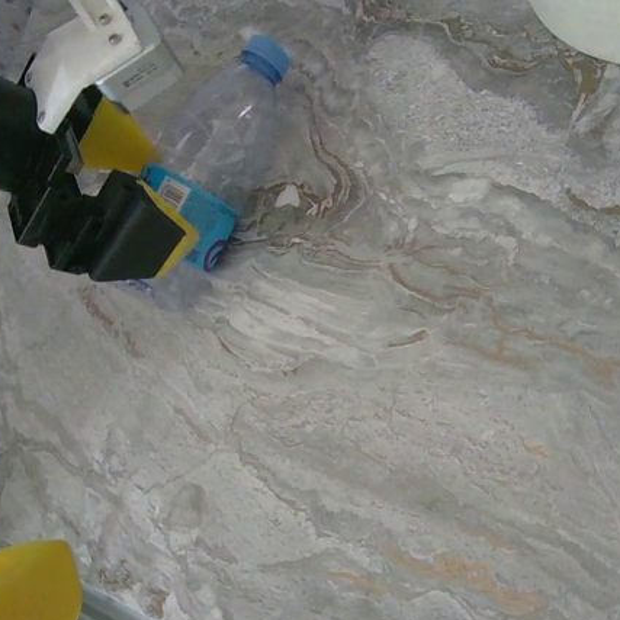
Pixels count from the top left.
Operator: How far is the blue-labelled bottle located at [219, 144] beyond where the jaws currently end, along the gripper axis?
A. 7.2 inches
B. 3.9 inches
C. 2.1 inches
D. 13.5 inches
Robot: D
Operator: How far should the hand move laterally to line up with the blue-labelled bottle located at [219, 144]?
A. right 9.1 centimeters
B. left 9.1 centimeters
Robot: B
